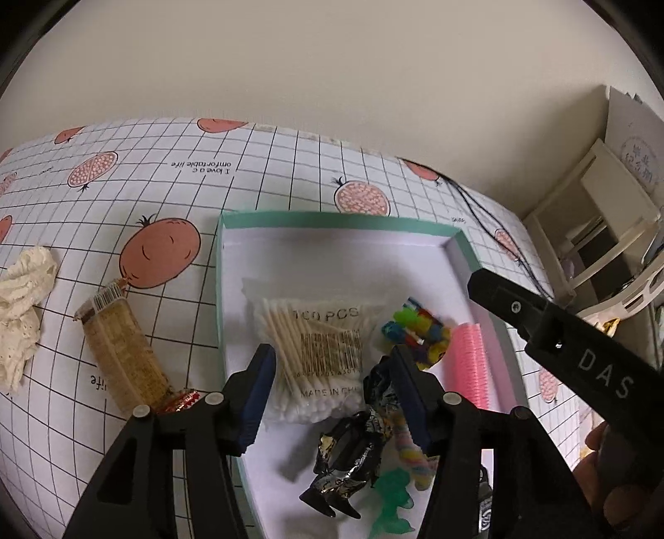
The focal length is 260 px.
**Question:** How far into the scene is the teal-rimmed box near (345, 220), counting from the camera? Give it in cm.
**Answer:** Its depth is about 20.4 centimeters.

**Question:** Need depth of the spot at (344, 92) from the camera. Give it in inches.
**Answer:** Maybe 12.1 inches.

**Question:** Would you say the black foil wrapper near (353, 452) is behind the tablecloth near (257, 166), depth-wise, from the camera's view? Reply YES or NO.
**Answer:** NO

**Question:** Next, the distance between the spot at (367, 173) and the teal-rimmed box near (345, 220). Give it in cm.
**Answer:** It comes to 12.9 centimeters.

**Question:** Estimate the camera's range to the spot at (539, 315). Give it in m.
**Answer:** About 0.071 meters from the camera.

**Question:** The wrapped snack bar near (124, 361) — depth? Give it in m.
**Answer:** Its depth is about 0.099 meters.

